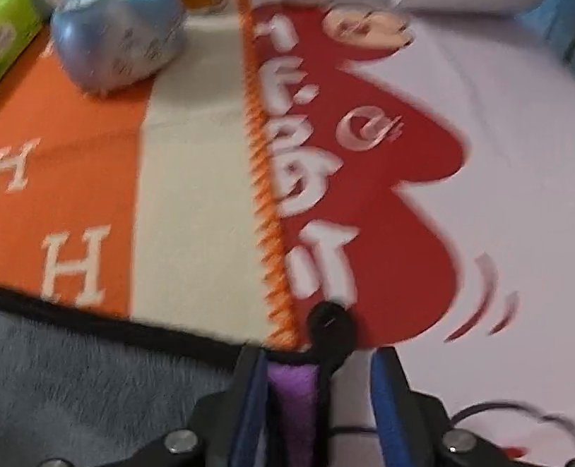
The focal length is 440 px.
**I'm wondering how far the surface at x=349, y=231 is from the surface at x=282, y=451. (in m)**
0.113 m.

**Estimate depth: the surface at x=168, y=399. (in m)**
0.161 m.

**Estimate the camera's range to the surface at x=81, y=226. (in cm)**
22.7 cm.

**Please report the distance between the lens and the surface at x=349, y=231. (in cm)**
21.5 cm.

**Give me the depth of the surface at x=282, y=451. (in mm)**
142 mm.

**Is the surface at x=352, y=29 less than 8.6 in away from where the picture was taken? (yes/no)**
No.

